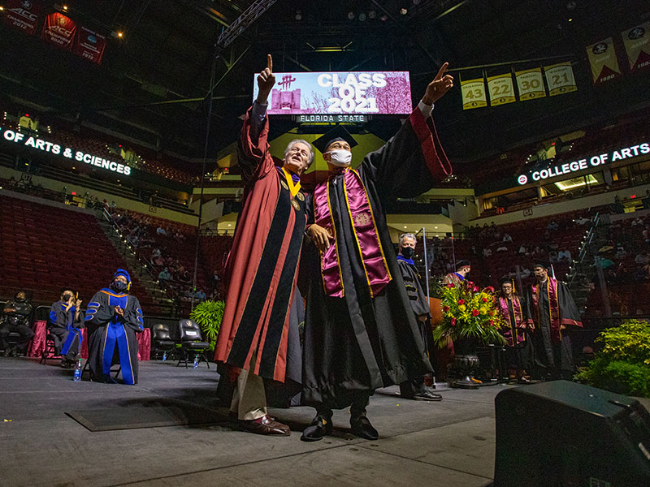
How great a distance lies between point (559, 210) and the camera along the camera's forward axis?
20.6m

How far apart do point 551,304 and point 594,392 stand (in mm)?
5942

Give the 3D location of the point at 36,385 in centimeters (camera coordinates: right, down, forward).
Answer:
(-284, 140, 351)

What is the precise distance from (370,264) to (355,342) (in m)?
0.44

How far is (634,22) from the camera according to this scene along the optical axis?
14974 mm

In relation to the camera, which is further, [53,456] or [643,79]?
[643,79]

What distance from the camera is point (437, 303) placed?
18.7 feet

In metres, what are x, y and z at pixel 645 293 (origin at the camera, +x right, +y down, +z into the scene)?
(8.78, 1.37, 10.01)

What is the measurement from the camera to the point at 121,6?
14314 mm

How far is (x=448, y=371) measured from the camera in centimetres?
600

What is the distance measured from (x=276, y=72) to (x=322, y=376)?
14.5 m

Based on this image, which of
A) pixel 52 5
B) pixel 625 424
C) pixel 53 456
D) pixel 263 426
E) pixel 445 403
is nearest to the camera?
pixel 625 424

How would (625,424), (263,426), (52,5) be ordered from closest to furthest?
(625,424) < (263,426) < (52,5)

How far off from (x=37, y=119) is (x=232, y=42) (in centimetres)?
1225

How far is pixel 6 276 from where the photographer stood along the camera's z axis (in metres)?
9.84

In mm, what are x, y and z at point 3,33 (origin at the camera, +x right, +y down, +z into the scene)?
(-13632, -8906, 15121)

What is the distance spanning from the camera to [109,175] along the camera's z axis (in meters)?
21.2

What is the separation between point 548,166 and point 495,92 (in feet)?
29.9

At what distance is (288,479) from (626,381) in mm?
4630

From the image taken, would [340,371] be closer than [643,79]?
Yes

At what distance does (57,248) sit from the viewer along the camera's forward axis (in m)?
12.9

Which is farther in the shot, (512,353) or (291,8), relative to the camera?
(291,8)

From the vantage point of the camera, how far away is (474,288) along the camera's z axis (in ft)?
18.4
